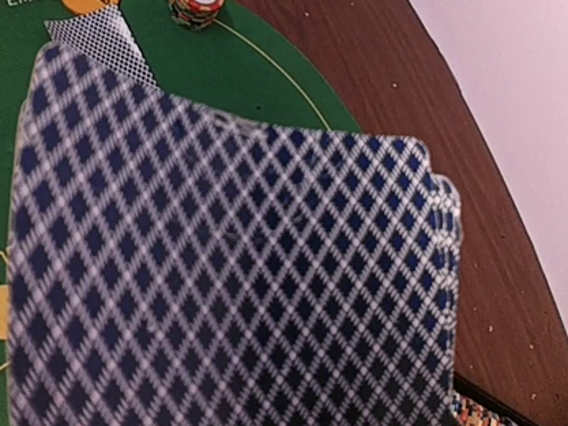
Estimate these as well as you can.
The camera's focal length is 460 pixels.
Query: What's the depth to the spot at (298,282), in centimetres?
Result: 6cm from the camera.
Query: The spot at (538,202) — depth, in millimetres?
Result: Approximately 527mm.
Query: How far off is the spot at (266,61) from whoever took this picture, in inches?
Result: It's about 15in away.
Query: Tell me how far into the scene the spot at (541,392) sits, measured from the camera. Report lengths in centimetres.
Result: The depth is 45cm.
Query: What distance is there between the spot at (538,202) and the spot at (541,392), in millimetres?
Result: I'd say 238mm.
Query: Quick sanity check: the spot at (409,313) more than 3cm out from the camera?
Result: yes
